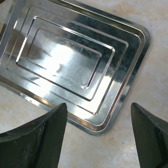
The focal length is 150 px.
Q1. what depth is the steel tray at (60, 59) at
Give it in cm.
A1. 37 centimeters

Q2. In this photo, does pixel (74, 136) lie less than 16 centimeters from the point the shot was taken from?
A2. No

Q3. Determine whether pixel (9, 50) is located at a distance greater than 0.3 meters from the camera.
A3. Yes

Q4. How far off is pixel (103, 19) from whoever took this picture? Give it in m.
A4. 0.34 meters

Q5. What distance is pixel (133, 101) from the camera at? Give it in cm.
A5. 32 centimeters

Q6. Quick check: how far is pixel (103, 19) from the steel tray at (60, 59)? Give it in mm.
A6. 136 millimeters

